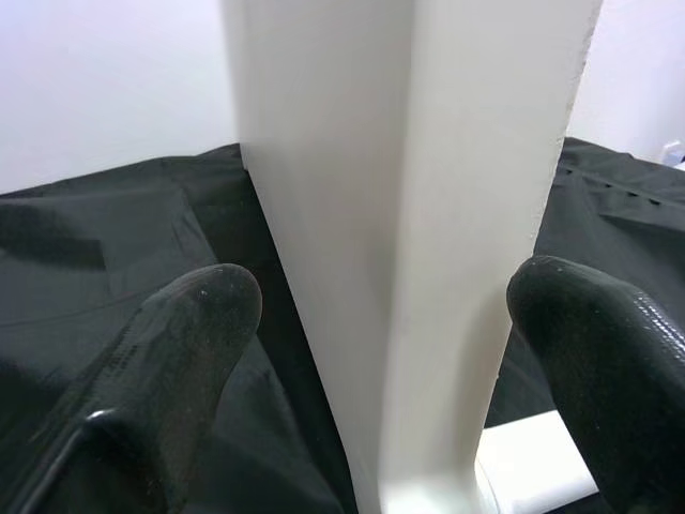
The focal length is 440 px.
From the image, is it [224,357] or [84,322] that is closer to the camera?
[224,357]

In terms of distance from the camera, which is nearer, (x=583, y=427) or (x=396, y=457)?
(x=583, y=427)

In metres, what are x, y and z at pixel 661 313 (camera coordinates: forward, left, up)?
(0.068, -0.049, -0.009)

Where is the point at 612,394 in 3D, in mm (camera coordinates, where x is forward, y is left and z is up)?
(67, -41, -22)

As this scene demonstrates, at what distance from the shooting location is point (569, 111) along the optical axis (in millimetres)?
86

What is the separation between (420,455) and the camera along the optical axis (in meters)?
0.144

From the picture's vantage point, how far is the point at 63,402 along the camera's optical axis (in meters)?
0.056

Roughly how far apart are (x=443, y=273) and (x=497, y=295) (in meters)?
0.016

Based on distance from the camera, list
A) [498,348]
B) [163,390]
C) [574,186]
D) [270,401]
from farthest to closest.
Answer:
[574,186] → [270,401] → [498,348] → [163,390]

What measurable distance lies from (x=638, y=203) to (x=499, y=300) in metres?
0.487

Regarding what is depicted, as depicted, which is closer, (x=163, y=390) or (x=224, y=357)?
(x=163, y=390)

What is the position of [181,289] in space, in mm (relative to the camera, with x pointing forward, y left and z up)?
(78, 30, -7)

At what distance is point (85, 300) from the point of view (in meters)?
0.334

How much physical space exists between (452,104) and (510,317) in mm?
57

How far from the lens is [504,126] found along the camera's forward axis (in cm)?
8.5

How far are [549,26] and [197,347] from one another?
82mm

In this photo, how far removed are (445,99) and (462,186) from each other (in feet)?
0.062

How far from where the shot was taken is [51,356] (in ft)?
0.924

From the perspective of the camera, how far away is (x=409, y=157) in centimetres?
8.8

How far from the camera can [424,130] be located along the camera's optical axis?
8.4cm

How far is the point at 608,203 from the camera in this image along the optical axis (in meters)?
0.490

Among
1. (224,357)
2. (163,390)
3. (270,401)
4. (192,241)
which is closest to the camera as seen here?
(163,390)

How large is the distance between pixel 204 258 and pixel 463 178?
327mm
